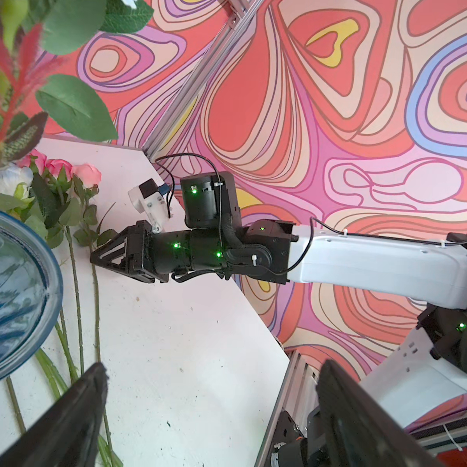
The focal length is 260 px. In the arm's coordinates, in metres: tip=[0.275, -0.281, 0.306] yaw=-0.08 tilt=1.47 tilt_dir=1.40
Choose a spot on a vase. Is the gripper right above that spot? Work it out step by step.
Vase: pixel (12, 289)
Where the gripper would land: below the picture
Error right in the picture ≈ -0.074 m
Error up in the picture ≈ 0.065 m
Picture right, in the arm's axes = (cos(yaw), sin(yaw)) = (cos(-0.08), sin(-0.08)) = (0.997, -0.080)
Picture up, in the arm's axes = (-sin(yaw), cos(yaw)) = (0.080, 0.997)
Move = error right × picture right + error up × picture up = -0.074 × (0.997, -0.080) + 0.065 × (0.080, 0.997) = (-0.069, 0.071) m
Target = tip + move = (0.275, -0.281) + (-0.069, 0.071) = (0.206, -0.210) m
Length of the move = √((-0.069)² + 0.071²) = 0.099 m
Lined up (within 0.02 m)? 0.099 ≥ 0.02, so no
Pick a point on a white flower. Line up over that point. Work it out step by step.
White flower: pixel (12, 176)
Where the gripper would land: below the picture
Error right in the picture ≈ -0.172 m
Error up in the picture ≈ 0.300 m
Picture right, in the arm's axes = (cos(yaw), sin(yaw)) = (cos(-0.08), sin(-0.08)) = (0.997, -0.080)
Picture up, in the arm's axes = (-sin(yaw), cos(yaw)) = (0.080, 0.997)
Move = error right × picture right + error up × picture up = -0.172 × (0.997, -0.080) + 0.300 × (0.080, 0.997) = (-0.147, 0.313) m
Target = tip + move = (0.275, -0.281) + (-0.147, 0.313) = (0.128, 0.032) m
Length of the move = √((-0.147)² + 0.313²) = 0.346 m
Already lined up (within 0.02 m)? 0.346 ≥ 0.02, so no
